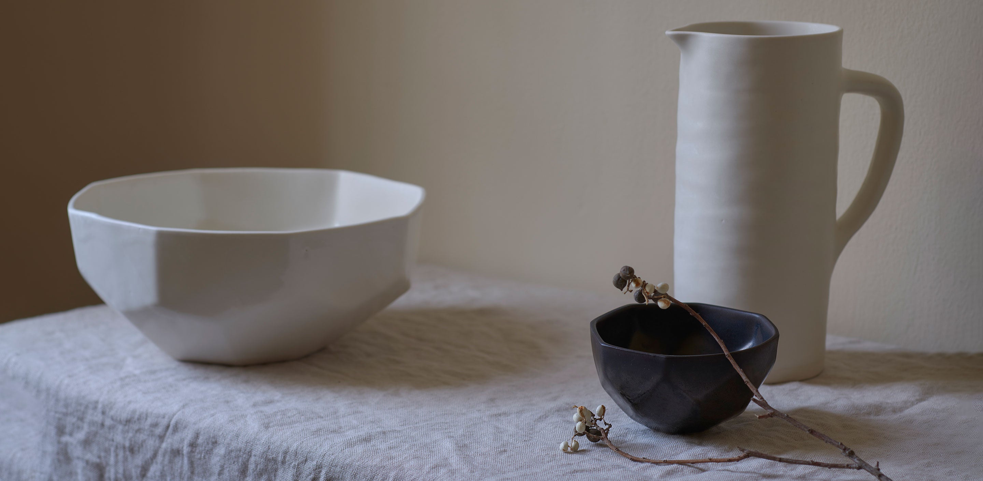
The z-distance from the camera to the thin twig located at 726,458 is twenty-nine inches.
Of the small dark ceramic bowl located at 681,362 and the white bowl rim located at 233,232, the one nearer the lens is the small dark ceramic bowl.
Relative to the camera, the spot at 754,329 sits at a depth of thirty-one inches.
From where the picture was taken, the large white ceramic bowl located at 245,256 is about thirty-three inches away.
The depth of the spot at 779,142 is thirty-two inches.
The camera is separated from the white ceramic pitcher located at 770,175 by thirty-two inches.
